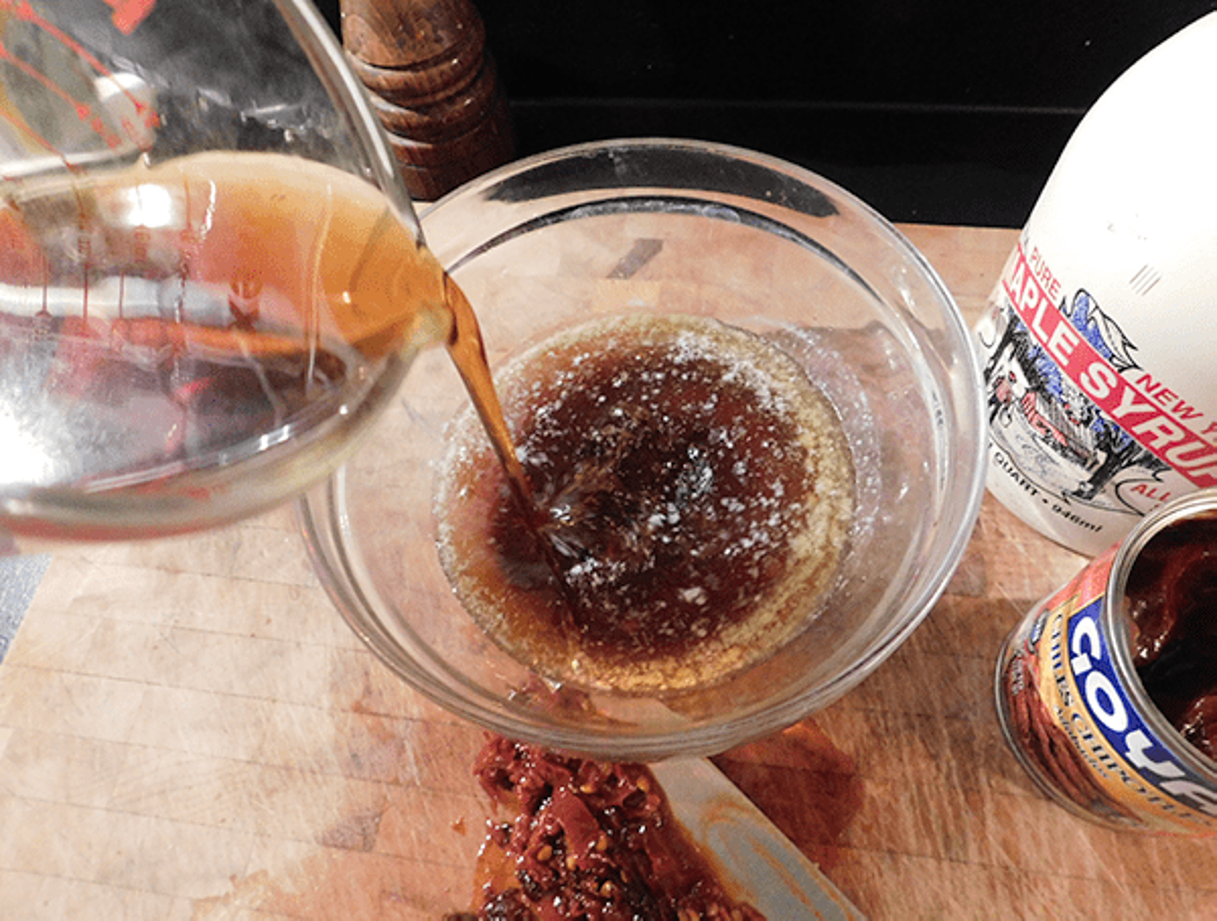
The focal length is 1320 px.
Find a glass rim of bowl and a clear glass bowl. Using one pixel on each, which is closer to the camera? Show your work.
Glass rim of bowl: pixel (749, 723), depth: about 28.9 cm
Clear glass bowl: pixel (739, 280), depth: about 38.6 cm
Depths: 28.9 < 38.6
Answer: glass rim of bowl
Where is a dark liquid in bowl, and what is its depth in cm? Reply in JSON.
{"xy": [650, 506], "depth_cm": 35.8}
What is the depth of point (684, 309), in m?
0.394
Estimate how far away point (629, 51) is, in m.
0.446
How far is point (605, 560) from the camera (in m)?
0.351
